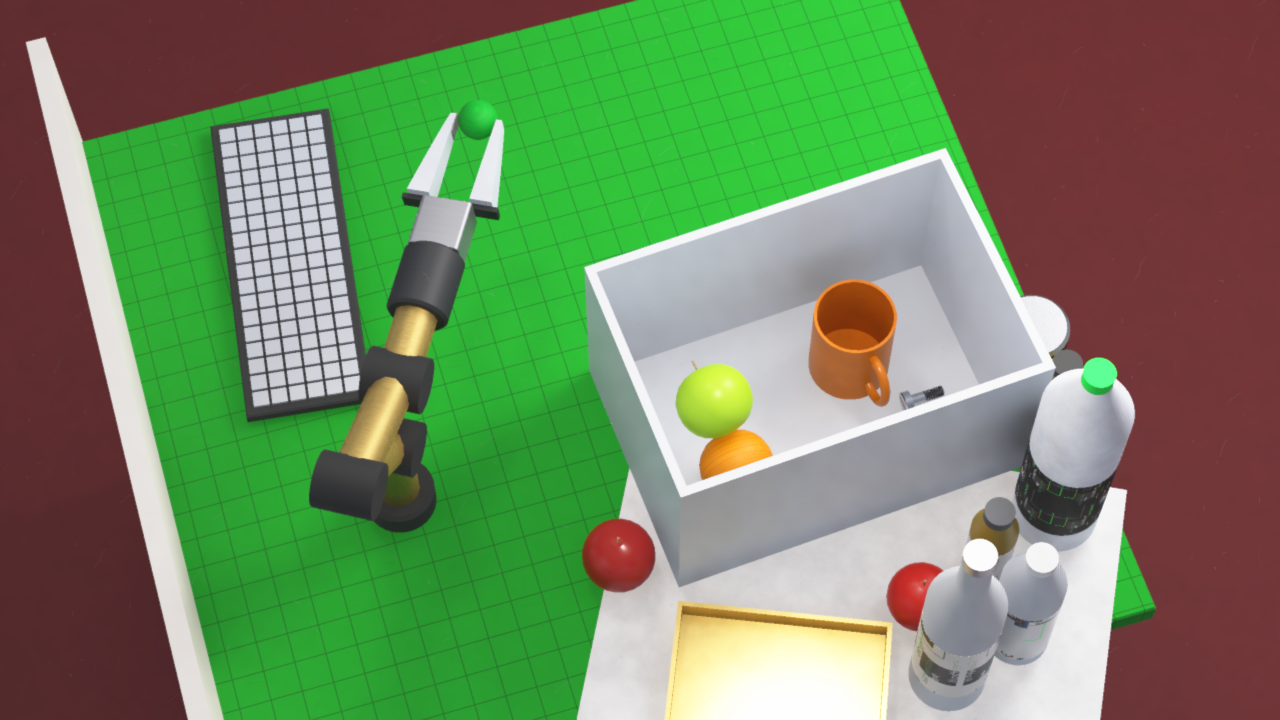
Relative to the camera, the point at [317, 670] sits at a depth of 2.63 m.
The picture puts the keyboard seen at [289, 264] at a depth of 2.82 m.
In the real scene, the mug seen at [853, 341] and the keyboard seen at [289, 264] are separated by 0.60 m, point to point.
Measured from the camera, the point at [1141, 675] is 3.51 m away.
